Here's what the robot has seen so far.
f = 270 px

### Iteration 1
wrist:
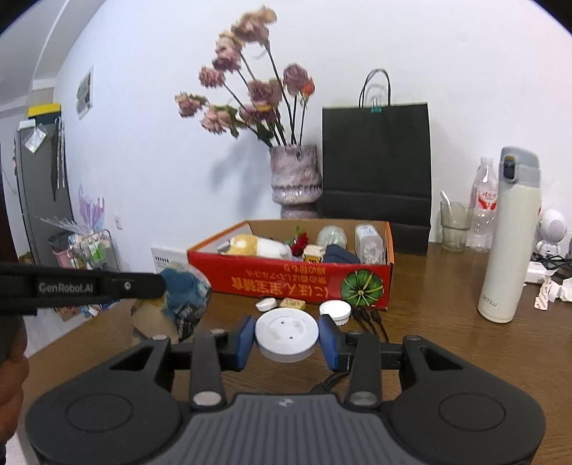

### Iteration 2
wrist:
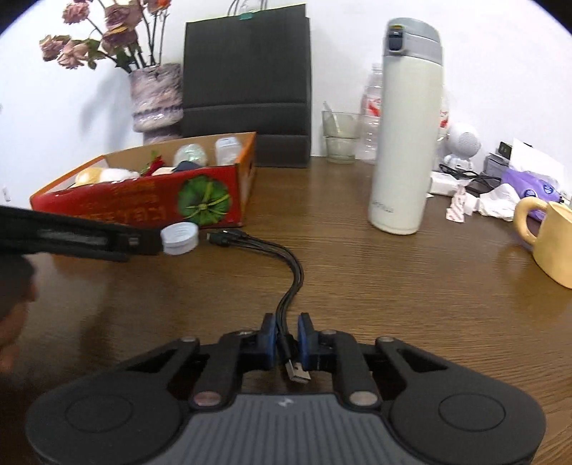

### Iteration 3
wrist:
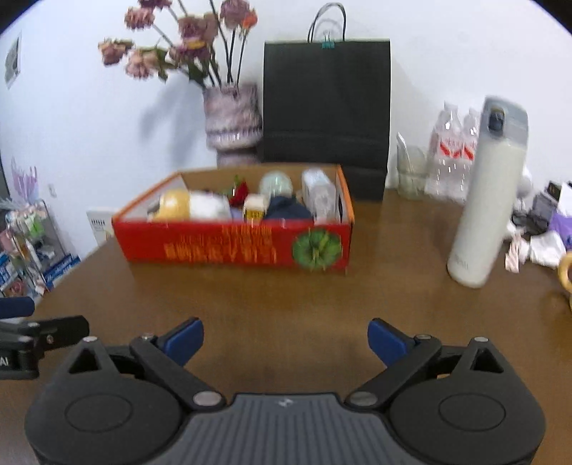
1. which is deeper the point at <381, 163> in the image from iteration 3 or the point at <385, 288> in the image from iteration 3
The point at <381, 163> in the image from iteration 3.
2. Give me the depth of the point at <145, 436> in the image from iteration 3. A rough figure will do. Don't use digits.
Four centimetres.
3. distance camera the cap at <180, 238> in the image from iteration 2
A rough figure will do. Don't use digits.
Twenty-four centimetres.
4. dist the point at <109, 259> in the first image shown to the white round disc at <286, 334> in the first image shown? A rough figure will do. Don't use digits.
One hundred ninety centimetres.
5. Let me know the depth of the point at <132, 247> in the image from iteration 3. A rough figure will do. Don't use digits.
Thirty-three centimetres.
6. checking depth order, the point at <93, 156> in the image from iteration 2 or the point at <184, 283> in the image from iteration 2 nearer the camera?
The point at <184, 283> in the image from iteration 2.
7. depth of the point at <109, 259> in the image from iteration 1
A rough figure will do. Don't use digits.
One hundred fifty-seven centimetres.
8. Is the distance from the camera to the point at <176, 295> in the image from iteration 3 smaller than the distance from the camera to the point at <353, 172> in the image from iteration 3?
Yes.
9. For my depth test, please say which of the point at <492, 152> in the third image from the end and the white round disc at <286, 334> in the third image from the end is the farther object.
The point at <492, 152> in the third image from the end.
